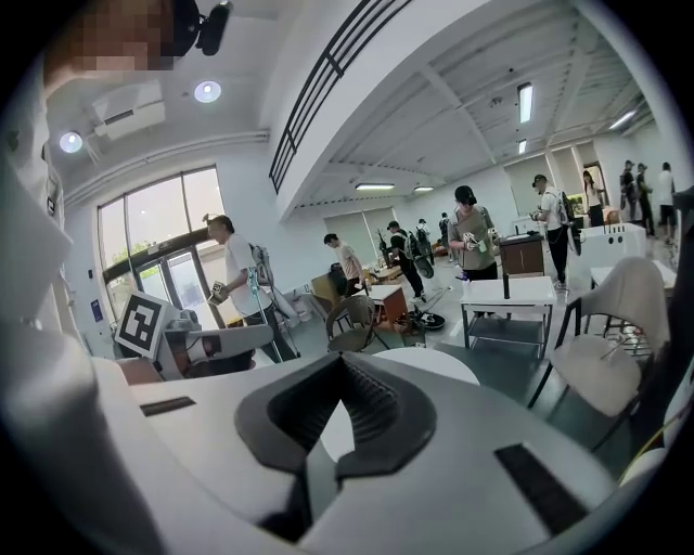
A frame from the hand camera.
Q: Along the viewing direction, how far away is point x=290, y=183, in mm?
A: 2811 millimeters.
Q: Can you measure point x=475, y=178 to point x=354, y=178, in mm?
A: 4082 millimeters.
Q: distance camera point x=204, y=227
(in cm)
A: 320 centimeters.
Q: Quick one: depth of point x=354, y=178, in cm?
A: 344 centimeters.
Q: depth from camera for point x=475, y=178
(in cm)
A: 396 centimeters.
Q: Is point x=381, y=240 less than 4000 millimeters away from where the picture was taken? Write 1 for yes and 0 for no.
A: 0
